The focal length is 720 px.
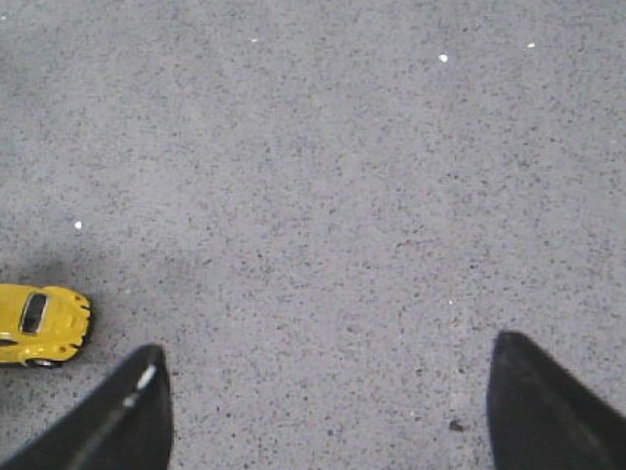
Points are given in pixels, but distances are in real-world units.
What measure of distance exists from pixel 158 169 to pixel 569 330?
0.29m

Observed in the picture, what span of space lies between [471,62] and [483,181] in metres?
0.10

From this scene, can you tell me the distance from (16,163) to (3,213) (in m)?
0.04

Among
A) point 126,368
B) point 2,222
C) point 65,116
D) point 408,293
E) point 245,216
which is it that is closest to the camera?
point 126,368

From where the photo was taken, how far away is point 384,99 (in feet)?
1.57

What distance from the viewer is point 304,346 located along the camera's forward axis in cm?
40.7

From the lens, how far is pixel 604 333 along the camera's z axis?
14.27 inches

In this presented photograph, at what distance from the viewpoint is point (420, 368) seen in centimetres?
38.1

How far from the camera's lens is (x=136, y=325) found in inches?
17.59

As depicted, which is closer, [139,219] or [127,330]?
[127,330]

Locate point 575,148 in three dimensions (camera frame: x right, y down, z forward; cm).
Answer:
(15.4, -5.1, 41.9)

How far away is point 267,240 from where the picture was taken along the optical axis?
1.475ft

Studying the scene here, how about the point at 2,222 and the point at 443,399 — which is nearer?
the point at 443,399

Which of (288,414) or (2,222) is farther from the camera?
(2,222)

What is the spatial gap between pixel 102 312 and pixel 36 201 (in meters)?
0.12

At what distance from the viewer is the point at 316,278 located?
0.43 meters

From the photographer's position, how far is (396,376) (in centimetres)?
38.3

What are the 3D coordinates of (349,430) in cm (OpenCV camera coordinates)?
(1.9, 10.0, 37.6)

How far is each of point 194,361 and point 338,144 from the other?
164 millimetres

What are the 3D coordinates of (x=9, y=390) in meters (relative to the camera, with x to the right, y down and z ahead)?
(-0.182, 0.093, 0.449)

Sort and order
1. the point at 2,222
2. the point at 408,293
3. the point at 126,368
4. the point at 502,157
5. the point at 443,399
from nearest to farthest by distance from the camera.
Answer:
the point at 126,368
the point at 443,399
the point at 408,293
the point at 502,157
the point at 2,222

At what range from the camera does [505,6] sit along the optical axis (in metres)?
0.49

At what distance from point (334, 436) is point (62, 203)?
26.4cm
